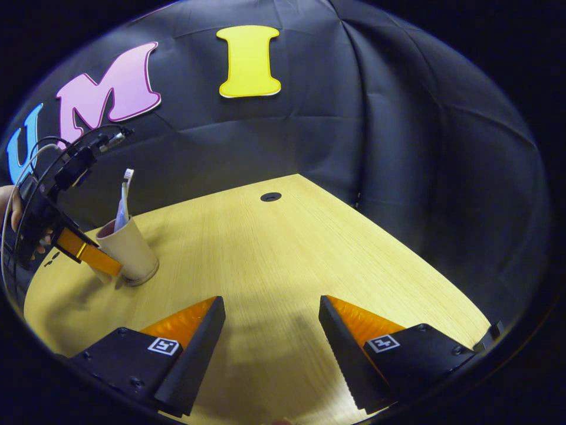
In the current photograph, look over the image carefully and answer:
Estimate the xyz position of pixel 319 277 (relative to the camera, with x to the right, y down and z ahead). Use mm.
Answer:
(49, 94, 227)

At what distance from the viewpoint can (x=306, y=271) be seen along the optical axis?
0.787ft

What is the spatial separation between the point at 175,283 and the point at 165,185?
0.367 metres

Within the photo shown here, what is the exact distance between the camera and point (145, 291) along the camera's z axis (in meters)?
0.218

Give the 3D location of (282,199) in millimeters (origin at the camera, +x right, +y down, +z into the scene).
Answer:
(-2, -35, 461)

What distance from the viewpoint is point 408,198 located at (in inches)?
19.58

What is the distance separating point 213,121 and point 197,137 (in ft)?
0.206

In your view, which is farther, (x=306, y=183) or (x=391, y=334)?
(x=306, y=183)

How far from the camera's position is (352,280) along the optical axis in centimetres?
21.2

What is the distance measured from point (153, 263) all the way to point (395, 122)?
72.1 centimetres

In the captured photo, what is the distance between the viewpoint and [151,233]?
394 mm

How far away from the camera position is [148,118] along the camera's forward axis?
13.12 inches

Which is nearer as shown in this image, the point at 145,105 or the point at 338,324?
the point at 338,324

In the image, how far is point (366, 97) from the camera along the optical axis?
1.469ft

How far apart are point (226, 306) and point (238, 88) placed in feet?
1.755

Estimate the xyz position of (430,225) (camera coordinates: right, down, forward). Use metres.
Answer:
(0.479, 0.043, 0.476)

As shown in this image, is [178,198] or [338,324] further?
[178,198]

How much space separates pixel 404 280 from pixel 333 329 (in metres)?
0.154

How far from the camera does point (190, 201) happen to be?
53.5 cm

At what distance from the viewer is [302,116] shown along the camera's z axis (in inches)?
19.36

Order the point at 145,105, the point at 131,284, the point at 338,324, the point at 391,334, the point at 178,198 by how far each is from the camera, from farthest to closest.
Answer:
1. the point at 178,198
2. the point at 145,105
3. the point at 131,284
4. the point at 338,324
5. the point at 391,334

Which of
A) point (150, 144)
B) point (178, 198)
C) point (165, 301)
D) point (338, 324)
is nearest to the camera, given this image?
point (338, 324)

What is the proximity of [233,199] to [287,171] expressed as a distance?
20.7 centimetres
